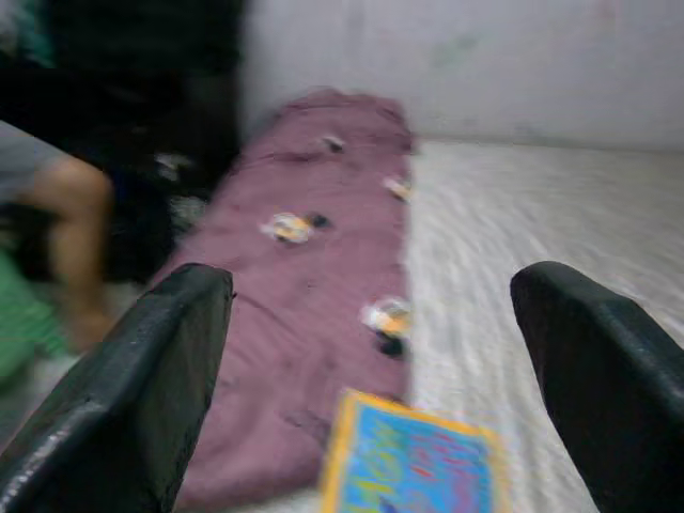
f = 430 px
**From where this photo was taken, how far away is pixel (x=587, y=207)?**
87.4 centimetres.

**how far is pixel (x=260, y=404) from pixel (x=310, y=214) in real life**
50.3 centimetres.

**How far back from the lens is pixel (x=350, y=412)?**
46.6 centimetres.

